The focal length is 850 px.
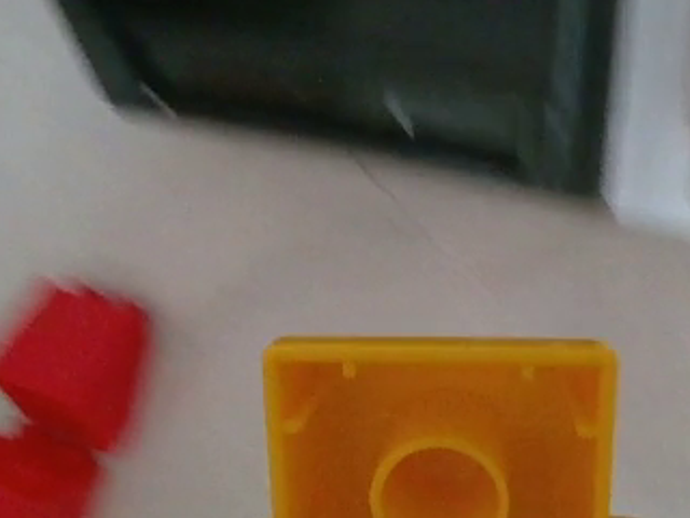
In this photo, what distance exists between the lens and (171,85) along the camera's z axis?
7.70 inches

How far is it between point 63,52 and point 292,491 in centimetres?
20.4

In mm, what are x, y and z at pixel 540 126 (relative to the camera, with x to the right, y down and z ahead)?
(37, -25, 156)

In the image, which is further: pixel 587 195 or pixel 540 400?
pixel 587 195

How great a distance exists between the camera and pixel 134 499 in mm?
244

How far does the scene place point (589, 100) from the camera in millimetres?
146

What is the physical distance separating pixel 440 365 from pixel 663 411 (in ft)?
0.423

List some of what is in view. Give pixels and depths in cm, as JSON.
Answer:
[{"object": "yellow-orange lego", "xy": [440, 465], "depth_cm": 8.1}]

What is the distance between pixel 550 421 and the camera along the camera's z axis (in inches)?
3.06

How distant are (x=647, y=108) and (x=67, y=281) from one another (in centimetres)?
17.5

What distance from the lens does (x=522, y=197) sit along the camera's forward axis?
0.657 ft

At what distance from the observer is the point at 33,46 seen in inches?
10.08

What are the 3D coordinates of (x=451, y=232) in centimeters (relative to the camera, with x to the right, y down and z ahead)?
(2.7, -0.7, 20.7)

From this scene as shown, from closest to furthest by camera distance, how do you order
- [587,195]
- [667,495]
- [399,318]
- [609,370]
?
[609,370]
[587,195]
[667,495]
[399,318]

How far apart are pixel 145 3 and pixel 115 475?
131 mm

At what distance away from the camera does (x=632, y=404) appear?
0.191m

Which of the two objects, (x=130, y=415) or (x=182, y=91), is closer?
(x=182, y=91)

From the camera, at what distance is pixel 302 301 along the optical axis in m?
0.223
